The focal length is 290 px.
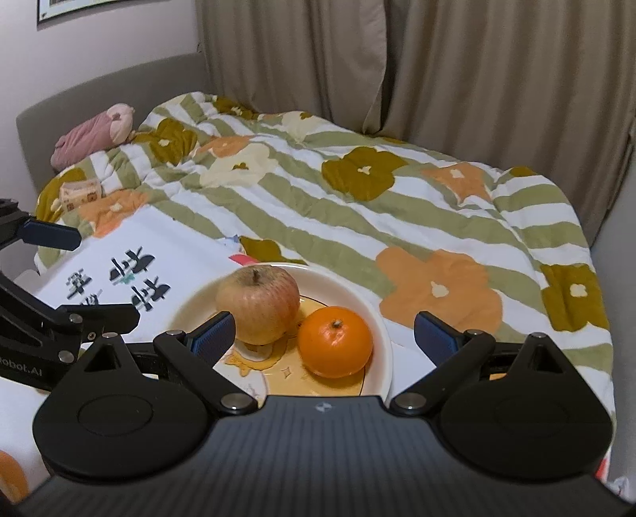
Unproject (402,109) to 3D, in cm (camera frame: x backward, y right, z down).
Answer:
(-105.8, 31.8, -53.6)

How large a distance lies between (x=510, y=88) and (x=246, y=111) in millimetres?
1271

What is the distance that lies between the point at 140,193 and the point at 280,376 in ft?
2.921

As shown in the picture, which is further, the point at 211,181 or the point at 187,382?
the point at 211,181

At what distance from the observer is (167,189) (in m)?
0.864

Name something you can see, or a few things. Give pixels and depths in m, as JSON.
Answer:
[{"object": "yellow-red apple", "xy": [258, 304], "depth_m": 0.226}, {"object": "small box", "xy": [80, 195], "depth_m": 0.721}, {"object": "cream plate", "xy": [382, 330], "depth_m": 0.241}, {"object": "pink plush toy", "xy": [92, 137], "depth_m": 0.834}, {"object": "orange", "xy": [336, 342], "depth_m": 0.214}]

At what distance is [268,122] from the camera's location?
135.5 centimetres

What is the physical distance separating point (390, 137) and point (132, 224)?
3.373 feet

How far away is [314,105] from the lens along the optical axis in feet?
4.105

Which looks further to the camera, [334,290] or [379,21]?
[379,21]

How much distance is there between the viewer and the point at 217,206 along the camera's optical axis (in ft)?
2.598

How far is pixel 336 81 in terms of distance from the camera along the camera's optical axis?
3.541ft

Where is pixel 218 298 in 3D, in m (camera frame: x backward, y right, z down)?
(-0.241, -0.089, 0.046)

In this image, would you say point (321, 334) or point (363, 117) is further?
point (363, 117)

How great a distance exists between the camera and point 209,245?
15.16 inches

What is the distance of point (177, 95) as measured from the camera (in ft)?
4.224

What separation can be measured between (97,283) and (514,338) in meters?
0.680

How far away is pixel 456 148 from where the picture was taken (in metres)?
1.088
